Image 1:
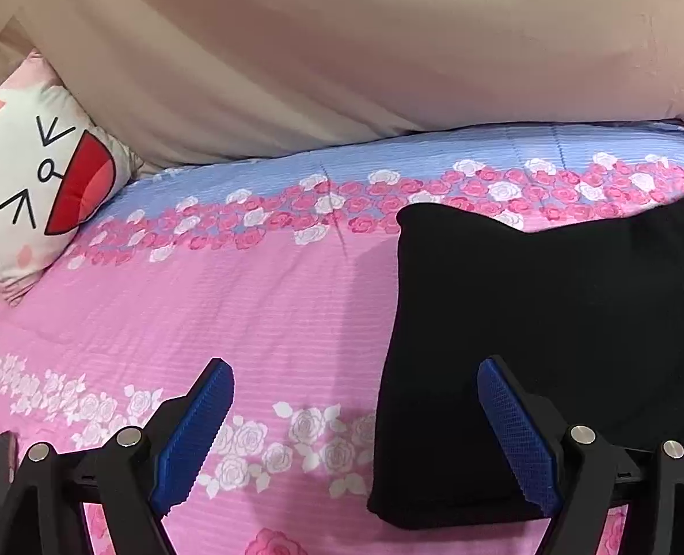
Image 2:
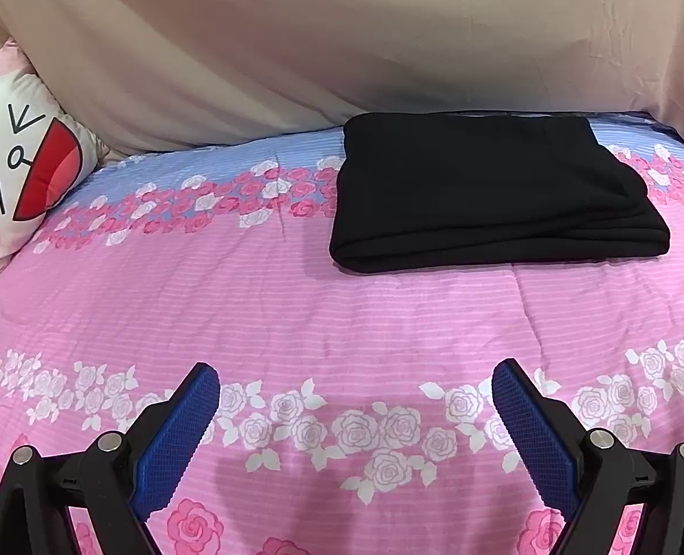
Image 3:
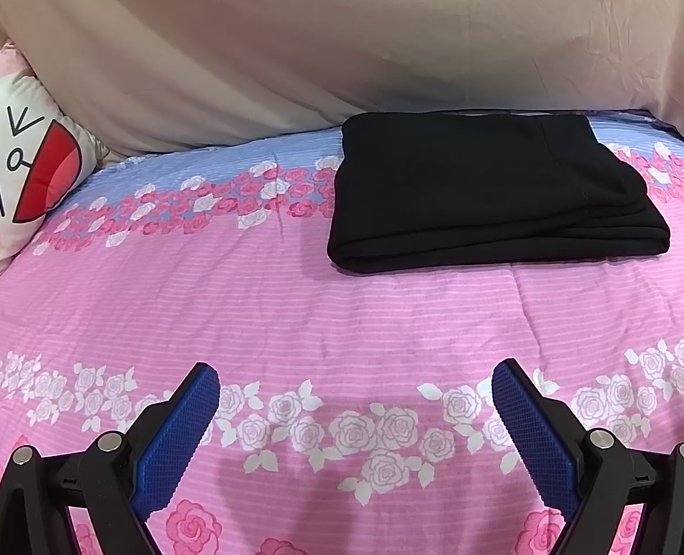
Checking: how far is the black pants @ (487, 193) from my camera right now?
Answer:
The camera is 25 centimeters from the black pants @ (487, 193).
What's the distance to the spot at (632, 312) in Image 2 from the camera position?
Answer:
I'd say 20 centimeters.
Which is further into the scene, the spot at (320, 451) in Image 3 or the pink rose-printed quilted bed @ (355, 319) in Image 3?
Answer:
It would be the pink rose-printed quilted bed @ (355, 319) in Image 3.
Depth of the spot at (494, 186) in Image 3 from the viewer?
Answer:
Roughly 26 centimeters.
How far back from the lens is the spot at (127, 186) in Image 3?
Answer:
Maybe 48 centimeters.
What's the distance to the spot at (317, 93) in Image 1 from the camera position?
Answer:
Looks like 40 centimeters.
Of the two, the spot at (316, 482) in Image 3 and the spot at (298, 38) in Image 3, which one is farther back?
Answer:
The spot at (298, 38) in Image 3, it's more distant.
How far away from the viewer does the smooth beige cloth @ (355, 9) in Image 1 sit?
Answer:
Around 28 centimeters.
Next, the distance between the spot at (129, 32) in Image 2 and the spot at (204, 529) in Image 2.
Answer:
~53 centimeters
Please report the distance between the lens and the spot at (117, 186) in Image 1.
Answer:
Somewhere near 55 centimeters.
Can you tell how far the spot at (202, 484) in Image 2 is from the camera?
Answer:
Estimated at 17 centimeters.
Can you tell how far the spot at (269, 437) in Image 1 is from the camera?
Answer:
Somewhere near 21 centimeters.
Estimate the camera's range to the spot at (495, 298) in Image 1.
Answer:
20 centimeters, roughly.
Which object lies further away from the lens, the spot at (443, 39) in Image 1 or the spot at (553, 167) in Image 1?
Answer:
The spot at (553, 167) in Image 1, by depth.
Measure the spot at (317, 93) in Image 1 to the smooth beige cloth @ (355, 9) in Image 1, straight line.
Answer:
I get 14 centimeters.
